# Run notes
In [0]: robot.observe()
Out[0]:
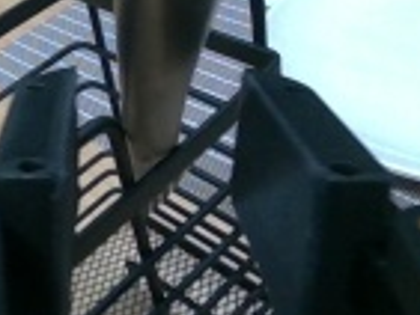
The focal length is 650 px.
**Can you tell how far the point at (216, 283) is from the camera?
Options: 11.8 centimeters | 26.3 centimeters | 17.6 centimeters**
26.3 centimeters

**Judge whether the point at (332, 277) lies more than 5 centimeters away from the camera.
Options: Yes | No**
Yes

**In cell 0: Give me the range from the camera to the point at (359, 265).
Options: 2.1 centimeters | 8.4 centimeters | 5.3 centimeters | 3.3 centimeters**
8.4 centimeters

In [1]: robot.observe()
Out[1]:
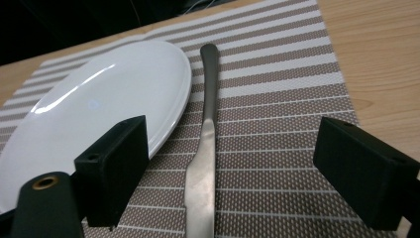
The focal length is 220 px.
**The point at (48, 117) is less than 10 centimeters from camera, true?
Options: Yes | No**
No

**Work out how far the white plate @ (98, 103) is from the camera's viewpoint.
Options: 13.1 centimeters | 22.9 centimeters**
22.9 centimeters

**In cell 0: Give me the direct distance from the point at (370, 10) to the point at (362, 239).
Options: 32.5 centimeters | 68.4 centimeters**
32.5 centimeters

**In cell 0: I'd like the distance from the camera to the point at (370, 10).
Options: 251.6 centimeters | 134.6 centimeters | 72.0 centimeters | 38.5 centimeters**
38.5 centimeters

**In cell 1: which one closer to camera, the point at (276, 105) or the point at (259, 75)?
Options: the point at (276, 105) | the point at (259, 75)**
the point at (276, 105)

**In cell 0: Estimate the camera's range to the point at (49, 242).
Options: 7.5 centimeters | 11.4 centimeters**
7.5 centimeters

